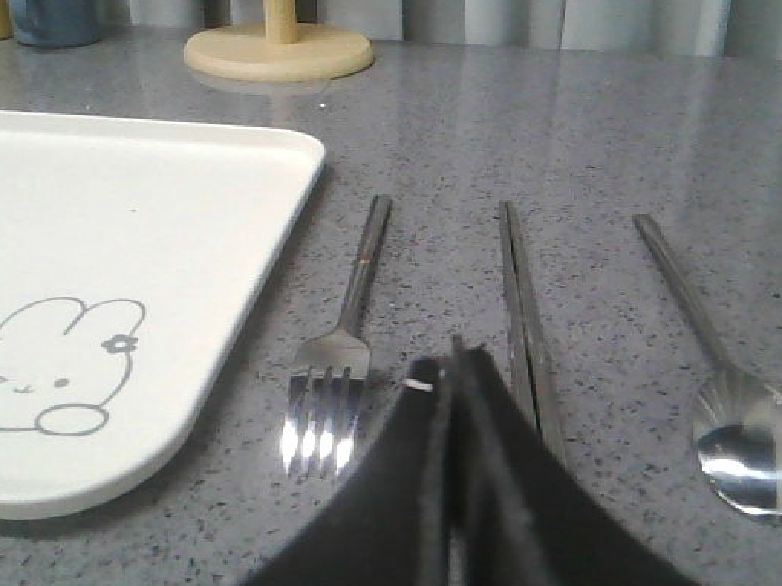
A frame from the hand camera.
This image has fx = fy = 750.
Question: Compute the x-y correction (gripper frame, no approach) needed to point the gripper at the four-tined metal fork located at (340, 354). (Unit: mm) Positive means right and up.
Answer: [-36, -58]

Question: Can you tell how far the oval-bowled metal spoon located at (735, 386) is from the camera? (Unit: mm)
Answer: 252

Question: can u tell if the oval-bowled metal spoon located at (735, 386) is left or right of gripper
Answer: right

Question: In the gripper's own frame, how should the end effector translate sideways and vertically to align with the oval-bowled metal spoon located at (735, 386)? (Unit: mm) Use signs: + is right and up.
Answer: [94, -73]

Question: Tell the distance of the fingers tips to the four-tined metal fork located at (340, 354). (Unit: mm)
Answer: 131

